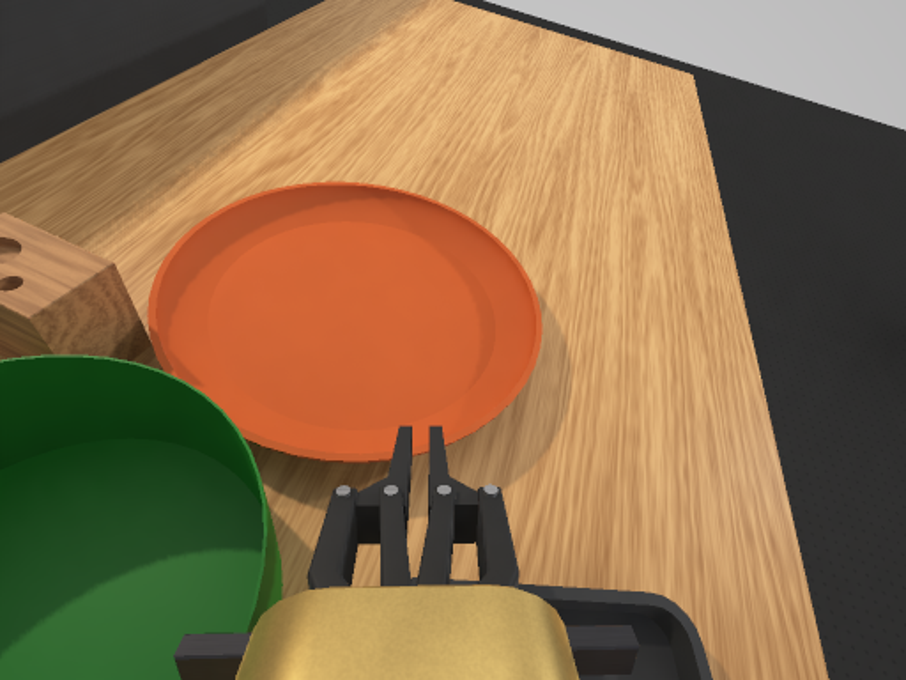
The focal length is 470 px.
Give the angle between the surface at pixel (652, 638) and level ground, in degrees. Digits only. 0
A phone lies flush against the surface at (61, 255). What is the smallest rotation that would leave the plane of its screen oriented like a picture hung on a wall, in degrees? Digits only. 90
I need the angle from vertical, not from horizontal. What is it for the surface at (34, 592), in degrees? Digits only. 90
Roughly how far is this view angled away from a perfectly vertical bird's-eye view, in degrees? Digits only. 42
